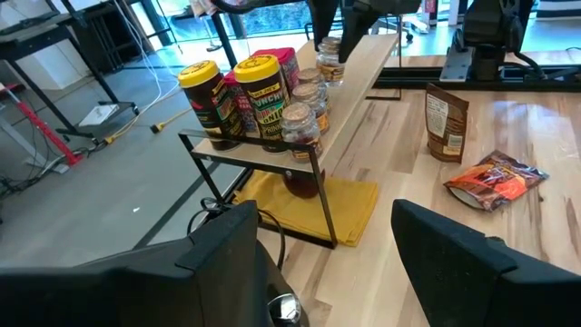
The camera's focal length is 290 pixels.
- camera to the orange foil packet @ [499, 180] distance pls
Use cm. Just the number.
= 41.6
- camera to the brown packet @ [447, 107] distance pls
Use cm. Just the number.
= 43.0
- camera to the yellow cloth @ [351, 195] distance pls
Use cm. Just the number.
= 47.1
